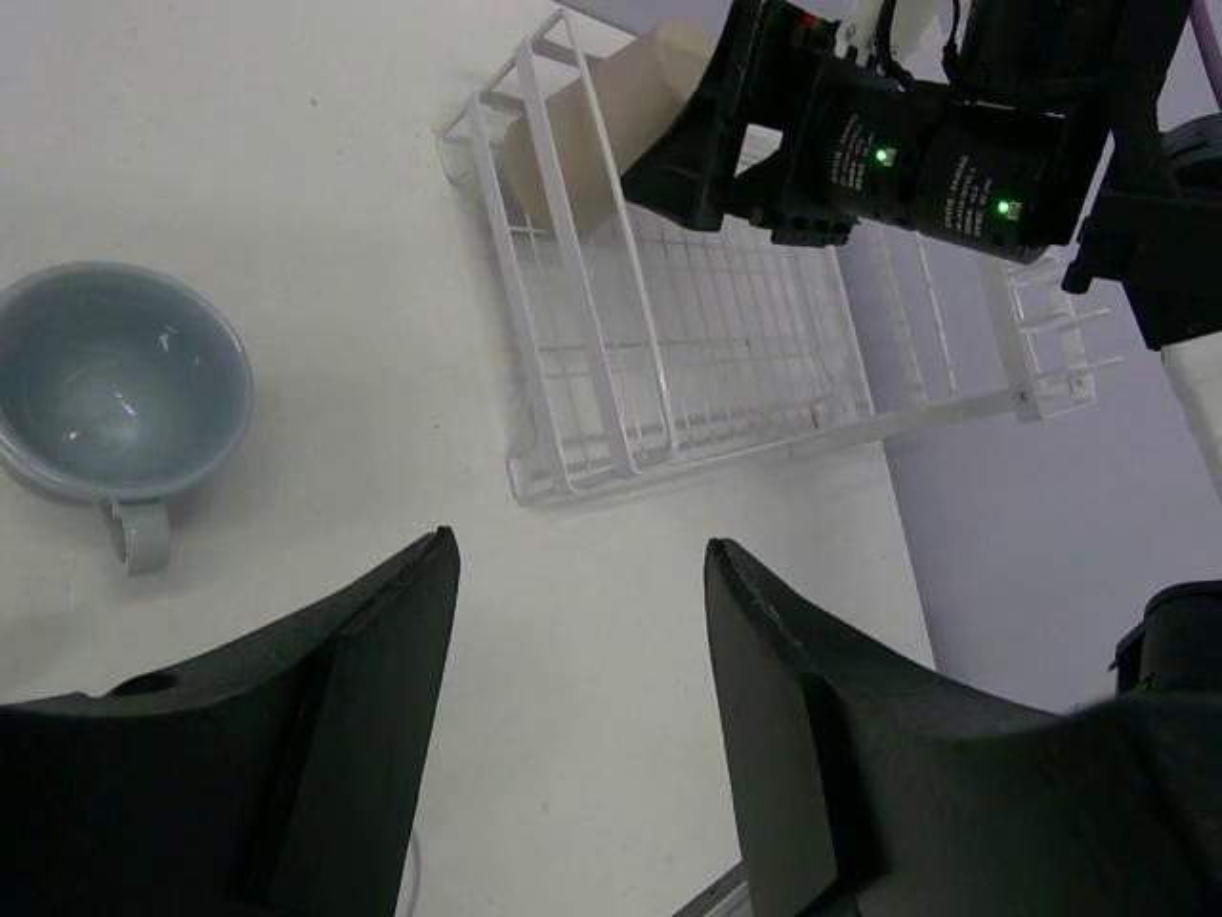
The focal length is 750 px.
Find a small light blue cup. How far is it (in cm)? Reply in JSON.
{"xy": [125, 373], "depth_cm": 32.0}
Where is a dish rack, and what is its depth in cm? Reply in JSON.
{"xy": [680, 352], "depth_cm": 63.0}
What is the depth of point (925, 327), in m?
0.84
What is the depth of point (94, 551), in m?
0.33
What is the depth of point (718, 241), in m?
0.70
